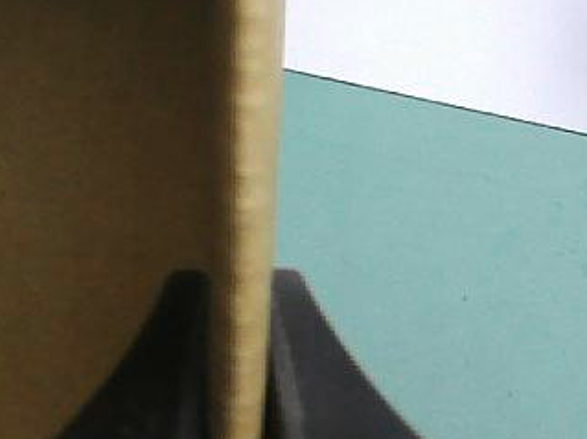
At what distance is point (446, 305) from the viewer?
534 millimetres

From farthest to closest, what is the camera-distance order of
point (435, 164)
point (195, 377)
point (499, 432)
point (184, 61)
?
1. point (435, 164)
2. point (499, 432)
3. point (184, 61)
4. point (195, 377)

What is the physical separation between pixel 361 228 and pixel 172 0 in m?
0.39

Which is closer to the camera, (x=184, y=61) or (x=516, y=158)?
(x=184, y=61)

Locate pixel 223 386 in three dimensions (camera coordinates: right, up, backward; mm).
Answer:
(-7, -16, -89)

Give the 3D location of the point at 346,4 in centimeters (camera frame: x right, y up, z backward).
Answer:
(10.7, 42.5, -177.5)

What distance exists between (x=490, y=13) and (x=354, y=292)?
140.1cm

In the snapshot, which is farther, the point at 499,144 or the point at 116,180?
the point at 499,144

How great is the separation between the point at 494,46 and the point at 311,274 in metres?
1.34

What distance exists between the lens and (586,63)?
1.76 metres

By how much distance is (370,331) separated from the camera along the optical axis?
519 mm

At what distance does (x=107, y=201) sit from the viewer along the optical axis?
0.586 feet

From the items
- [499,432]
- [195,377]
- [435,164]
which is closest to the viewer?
[195,377]

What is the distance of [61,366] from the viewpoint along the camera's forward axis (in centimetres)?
18.6

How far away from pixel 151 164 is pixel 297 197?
15.09 inches

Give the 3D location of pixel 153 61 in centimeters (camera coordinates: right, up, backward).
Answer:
(-2.7, 3.0, -17.2)

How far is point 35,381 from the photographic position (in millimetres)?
186

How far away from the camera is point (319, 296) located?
526 millimetres

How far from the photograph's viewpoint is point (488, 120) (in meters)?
0.61

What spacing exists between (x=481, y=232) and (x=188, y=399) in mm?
491

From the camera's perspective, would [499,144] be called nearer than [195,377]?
No

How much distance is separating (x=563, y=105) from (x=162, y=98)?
1621 millimetres

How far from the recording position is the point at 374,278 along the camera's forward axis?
537mm
